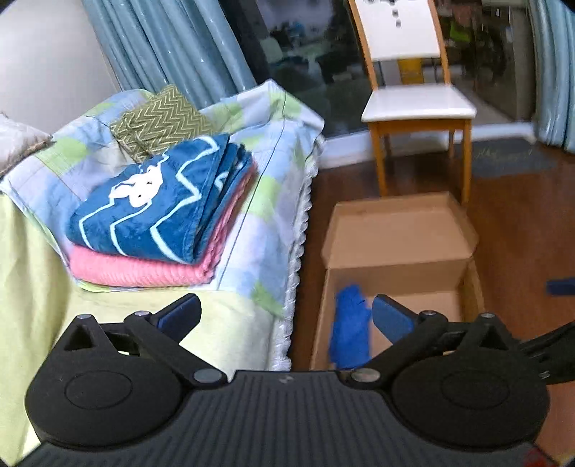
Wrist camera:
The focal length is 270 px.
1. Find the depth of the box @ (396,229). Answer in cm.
62 cm
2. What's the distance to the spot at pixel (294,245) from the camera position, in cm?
80 cm
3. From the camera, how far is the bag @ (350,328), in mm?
541 mm
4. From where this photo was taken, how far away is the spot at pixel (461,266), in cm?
48 cm
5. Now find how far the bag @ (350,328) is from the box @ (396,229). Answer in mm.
261 mm
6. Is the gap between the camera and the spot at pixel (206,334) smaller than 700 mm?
yes
